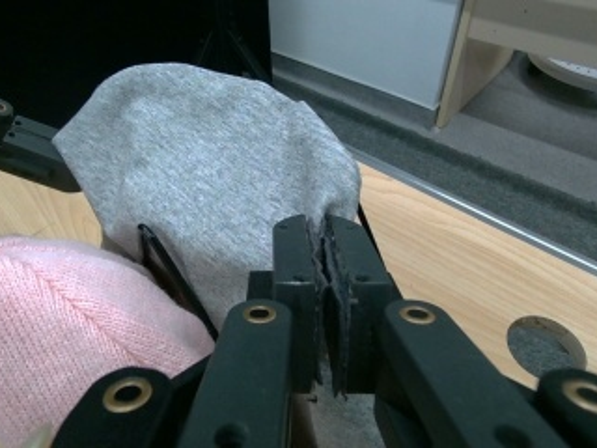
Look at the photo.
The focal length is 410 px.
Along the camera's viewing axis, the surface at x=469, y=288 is 12.8 in out.
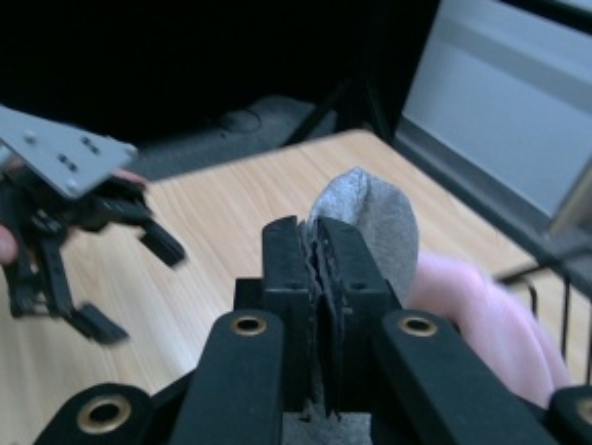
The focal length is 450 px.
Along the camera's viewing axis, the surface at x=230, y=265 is 19.3 in out.
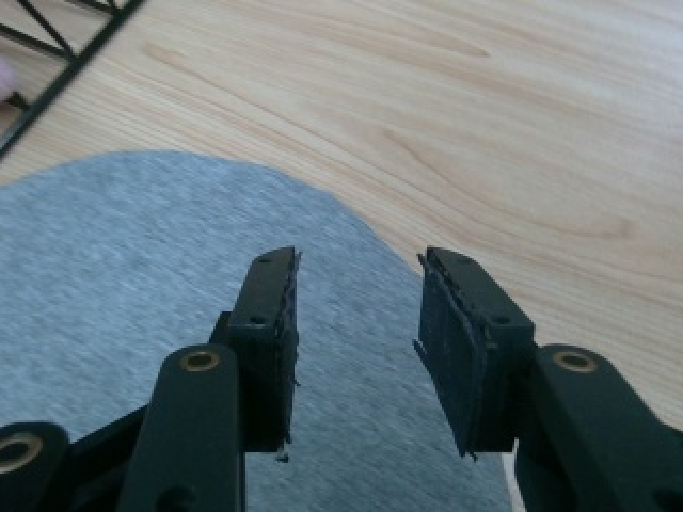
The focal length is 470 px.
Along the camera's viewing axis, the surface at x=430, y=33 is 8.2 in out.
